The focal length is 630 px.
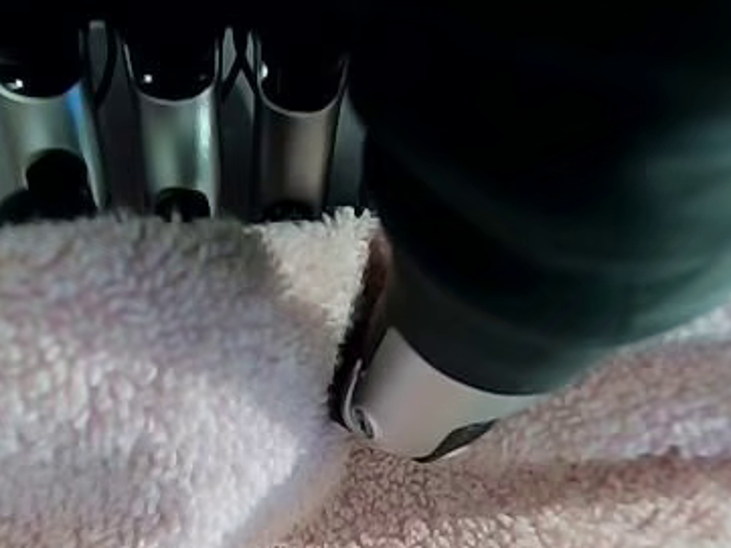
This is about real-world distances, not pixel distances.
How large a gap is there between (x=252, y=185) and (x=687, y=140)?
76 mm

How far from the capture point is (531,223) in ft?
0.211

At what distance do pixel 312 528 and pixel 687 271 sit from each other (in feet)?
0.194

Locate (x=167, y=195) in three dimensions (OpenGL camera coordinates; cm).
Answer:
(-3.6, 1.4, -11.5)

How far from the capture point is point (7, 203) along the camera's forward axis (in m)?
0.113

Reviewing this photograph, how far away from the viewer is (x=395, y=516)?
0.301 ft

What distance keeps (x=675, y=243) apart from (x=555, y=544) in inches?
1.96

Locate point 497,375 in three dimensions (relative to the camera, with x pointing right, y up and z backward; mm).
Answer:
(17, -13, -83)

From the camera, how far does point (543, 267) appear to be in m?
0.068

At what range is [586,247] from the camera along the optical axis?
0.212 ft

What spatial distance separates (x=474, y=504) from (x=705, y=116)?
0.059 meters

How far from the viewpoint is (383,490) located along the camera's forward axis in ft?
0.304

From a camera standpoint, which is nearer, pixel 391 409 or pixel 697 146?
pixel 697 146

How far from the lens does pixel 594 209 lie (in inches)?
2.42

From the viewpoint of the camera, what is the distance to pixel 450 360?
0.082 m

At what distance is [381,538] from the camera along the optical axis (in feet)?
0.298

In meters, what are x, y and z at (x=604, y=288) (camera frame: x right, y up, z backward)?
(0.024, -0.002, -0.069)

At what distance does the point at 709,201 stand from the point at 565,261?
1.2 centimetres
